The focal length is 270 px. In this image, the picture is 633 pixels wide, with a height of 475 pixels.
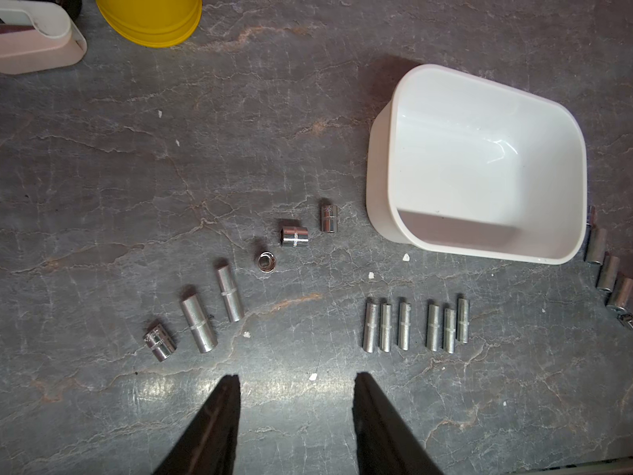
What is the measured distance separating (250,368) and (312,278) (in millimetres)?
101

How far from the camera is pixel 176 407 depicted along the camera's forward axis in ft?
0.757

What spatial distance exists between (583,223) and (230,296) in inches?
14.95

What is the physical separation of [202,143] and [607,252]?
57.5 cm

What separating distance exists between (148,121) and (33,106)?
0.088 m

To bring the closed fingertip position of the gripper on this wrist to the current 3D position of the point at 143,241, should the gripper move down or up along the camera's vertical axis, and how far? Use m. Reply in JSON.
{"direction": "up", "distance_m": 0.046}

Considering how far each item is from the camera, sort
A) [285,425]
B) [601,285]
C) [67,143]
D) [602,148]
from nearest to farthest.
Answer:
[67,143] < [285,425] < [601,285] < [602,148]

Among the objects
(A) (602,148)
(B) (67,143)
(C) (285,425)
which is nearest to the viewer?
(B) (67,143)

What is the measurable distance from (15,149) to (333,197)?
0.283 meters

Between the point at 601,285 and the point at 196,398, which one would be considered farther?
the point at 601,285

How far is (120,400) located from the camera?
21.7cm

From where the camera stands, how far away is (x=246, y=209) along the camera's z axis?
0.853ft

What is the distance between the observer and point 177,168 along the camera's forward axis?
0.790 ft

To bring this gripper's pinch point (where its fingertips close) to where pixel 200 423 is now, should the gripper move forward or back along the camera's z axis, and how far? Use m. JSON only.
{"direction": "back", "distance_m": 0.026}

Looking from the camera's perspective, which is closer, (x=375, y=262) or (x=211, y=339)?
(x=211, y=339)

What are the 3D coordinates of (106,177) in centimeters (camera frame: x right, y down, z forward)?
(-18.6, -5.0, 22.1)

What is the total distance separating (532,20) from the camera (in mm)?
404

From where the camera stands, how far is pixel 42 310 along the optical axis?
20.1 centimetres

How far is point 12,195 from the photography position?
19.8 centimetres

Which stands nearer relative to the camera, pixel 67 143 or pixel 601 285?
pixel 67 143

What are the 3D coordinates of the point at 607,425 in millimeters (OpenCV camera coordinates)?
(407, 246, 408)

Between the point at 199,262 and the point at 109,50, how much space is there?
0.198 m

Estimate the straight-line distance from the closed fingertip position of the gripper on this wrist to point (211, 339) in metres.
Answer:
0.166

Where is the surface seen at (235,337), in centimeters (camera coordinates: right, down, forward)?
(-7.8, 8.9, 25.1)

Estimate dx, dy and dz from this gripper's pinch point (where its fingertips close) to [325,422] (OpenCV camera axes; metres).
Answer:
(0.015, 0.127, 0.180)

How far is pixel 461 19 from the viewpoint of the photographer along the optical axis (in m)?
0.362

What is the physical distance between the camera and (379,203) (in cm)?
25.9
